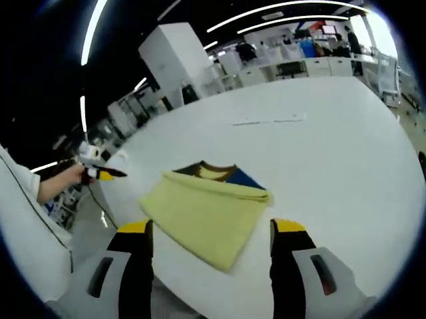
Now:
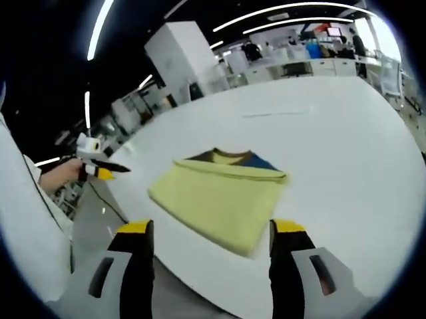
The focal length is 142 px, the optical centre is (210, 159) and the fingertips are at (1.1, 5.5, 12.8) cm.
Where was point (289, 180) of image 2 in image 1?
[271, 199]
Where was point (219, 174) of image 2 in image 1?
[205, 190]
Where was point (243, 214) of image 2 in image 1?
[224, 233]
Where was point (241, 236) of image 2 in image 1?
[221, 254]
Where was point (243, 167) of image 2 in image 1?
[228, 183]
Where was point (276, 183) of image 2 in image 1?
[258, 202]
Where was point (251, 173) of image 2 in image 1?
[234, 191]
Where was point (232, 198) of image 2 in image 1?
[215, 216]
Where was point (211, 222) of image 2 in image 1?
[195, 239]
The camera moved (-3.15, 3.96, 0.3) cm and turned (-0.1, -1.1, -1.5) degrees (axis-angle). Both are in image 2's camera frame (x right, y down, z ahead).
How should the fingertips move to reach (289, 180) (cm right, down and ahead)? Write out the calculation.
Match in image 1: (271, 199)
Lens distortion: too large to triangulate
Estimated depth ≈ 24.9 cm
Right of the camera ≈ 15.7 cm
Down from the camera ≈ 4.1 cm
Offset = (right, down, depth) - fingertips = (15.7, 4.1, 24.9) - (1.1, 5.5, 12.8) = (14.6, -1.4, 12.1) cm
Is that point where the fingertips would close? no
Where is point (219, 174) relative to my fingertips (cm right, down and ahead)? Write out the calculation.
Match in image 1: (205, 190)
Lens distortion: small
Corrected for the turn = (205, 190) rotated by (0.1, 1.1, 1.5) degrees = (207, 190)
Disparity in y = 190 - 174 = 16 px
Pixels from centre = 190 - 159 = 31 px
Depth = (focal length × move down - pixels from centre × move ahead) / disparity = (142 × 3.96 - 31 × 0.3) / 16 = (562.32 - 9.3) / 16 = 553.02 / 16 = 34.6 cm
Right of the camera = (x - centre x) × depth / focal length = (219 - 210) × 34.6 / 142 = 2.2 cm
Down from the camera = (y - centre y) × depth / focal length = (174 - 159) × 34.6 / 142 = 3.7 cm
Offset = (right, down, depth) - fingertips = (2.2, 3.7, 34.6) - (1.1, 5.5, 12.8) = (1.1, -1.8, 21.8) cm
Is that point where the fingertips would close? no
